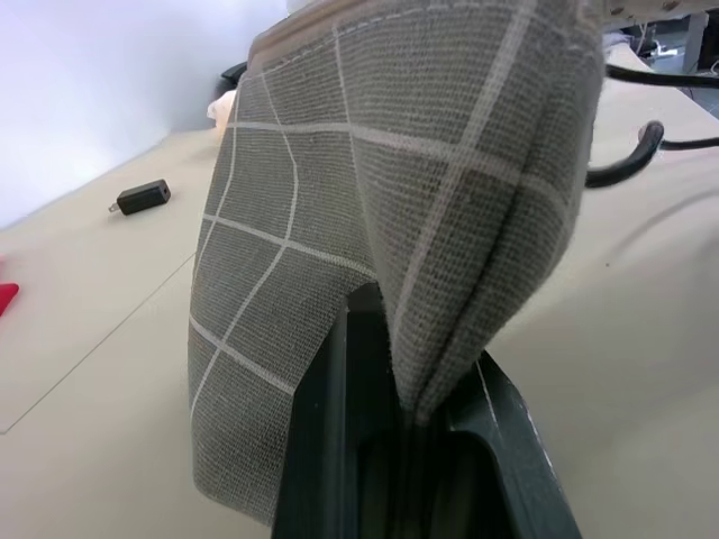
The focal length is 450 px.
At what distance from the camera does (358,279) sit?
99mm

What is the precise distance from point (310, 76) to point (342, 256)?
0.167 ft

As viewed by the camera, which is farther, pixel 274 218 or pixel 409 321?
pixel 274 218

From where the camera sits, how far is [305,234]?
0.116 meters

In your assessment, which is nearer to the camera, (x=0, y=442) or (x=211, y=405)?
(x=211, y=405)

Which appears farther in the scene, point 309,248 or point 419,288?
point 309,248

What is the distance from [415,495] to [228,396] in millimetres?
61

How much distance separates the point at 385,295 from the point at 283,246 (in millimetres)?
60

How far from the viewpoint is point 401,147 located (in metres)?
0.064

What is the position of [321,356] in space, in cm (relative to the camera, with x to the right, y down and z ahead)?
(-0.5, 1.3, 6.5)

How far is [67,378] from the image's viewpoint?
267mm

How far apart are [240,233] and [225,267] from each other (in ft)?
0.039

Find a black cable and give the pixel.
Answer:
(631, 160)

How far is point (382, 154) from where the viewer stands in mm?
67

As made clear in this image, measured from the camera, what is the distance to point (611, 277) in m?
0.223

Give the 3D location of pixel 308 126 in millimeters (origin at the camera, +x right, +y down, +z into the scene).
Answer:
(-14, -40, 121)

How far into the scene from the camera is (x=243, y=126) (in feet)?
0.520

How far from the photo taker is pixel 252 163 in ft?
0.486
